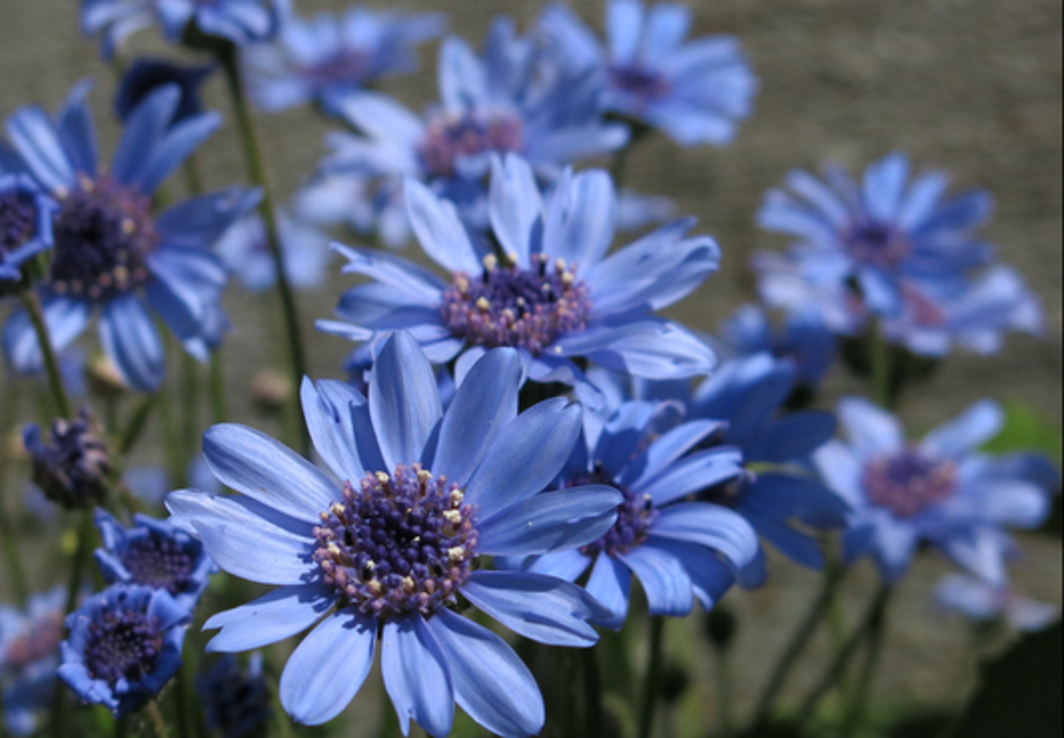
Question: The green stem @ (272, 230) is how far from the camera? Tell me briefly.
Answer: I'd estimate 187 millimetres.

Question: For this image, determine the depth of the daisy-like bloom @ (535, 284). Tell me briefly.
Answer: Approximately 155 millimetres.

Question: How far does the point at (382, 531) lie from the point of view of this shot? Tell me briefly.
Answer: I'd estimate 140 millimetres.

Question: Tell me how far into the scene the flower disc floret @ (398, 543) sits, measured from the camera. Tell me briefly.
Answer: The depth is 140 millimetres.

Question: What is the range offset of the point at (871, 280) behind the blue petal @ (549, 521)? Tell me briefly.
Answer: Depth difference is 78 millimetres.

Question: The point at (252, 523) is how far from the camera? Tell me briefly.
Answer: Its depth is about 136 millimetres.

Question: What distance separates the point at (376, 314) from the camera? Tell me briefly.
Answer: Somewhere near 152 millimetres.

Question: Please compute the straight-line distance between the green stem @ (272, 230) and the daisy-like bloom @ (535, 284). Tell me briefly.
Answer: ~42 millimetres

